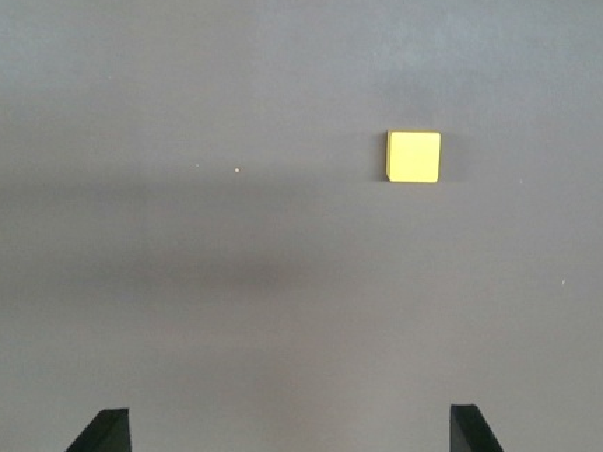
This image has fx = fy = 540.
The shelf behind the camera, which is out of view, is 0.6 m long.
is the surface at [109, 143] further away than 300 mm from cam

Yes.

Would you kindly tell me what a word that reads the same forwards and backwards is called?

A word that reads the same forwards and backwards is called a palindrome.

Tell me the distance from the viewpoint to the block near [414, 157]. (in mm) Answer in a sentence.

That's 543 mm.

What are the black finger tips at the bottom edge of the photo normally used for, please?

Gripping and picking up objects.

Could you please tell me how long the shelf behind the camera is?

The shelf behind the camera is 0.6 m long.

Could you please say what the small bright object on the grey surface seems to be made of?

It seems to be made of painted wood or plastic, though it is hard to be certain.

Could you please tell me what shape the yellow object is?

It is shaped like a cube.

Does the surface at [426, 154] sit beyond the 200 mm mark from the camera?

Yes.

